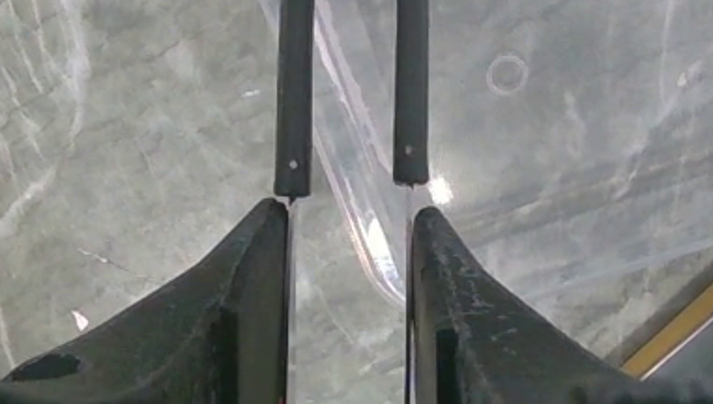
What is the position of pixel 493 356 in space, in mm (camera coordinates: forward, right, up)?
(80, 13, -15)

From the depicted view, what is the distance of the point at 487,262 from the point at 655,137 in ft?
0.196

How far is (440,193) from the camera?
0.227 m

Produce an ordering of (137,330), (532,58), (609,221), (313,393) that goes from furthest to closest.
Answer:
(313,393)
(609,221)
(532,58)
(137,330)

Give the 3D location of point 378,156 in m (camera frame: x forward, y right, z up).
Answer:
(0.222, 0.006, 0.013)

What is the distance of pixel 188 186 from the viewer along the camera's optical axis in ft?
0.739

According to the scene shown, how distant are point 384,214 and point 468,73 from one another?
0.047 metres

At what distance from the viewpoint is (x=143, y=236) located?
0.232m

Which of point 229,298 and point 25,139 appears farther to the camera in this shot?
point 25,139

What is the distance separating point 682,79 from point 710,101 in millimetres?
11

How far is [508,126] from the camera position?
219 mm

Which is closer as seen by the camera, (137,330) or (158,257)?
(137,330)

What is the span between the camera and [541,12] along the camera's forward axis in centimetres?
20.5

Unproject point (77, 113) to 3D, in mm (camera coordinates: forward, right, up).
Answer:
(215, -74, 24)

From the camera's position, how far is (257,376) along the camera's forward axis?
108 mm

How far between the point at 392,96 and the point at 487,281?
11.8 centimetres

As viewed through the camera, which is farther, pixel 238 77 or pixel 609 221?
pixel 609 221

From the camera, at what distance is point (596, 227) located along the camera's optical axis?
233mm

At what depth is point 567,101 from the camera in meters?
0.216

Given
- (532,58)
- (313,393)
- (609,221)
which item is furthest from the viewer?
(313,393)

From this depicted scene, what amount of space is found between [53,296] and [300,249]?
0.240 feet

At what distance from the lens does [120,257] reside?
0.235m

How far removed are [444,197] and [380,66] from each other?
0.139 feet
